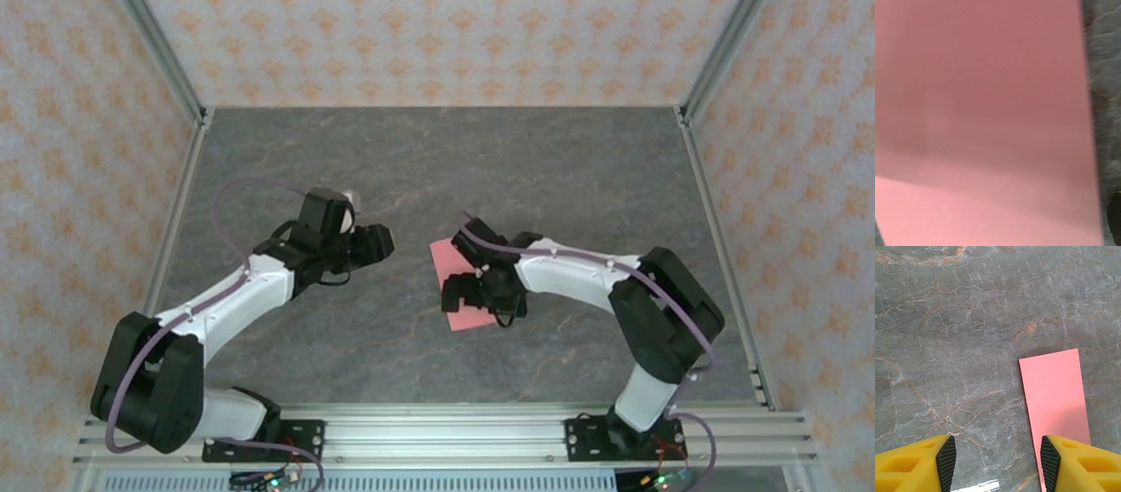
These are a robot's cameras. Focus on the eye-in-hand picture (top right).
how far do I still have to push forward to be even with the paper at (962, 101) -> About 1.6 cm along the axis.
